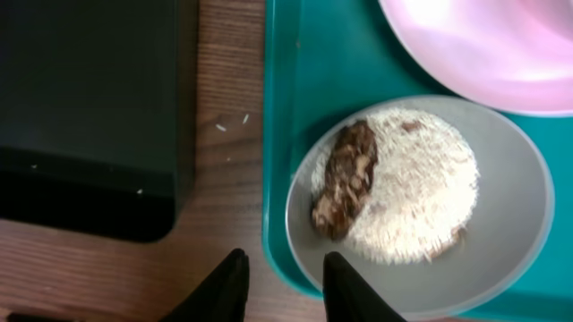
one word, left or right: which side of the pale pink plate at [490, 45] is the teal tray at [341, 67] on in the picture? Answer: left
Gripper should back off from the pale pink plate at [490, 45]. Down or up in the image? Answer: down
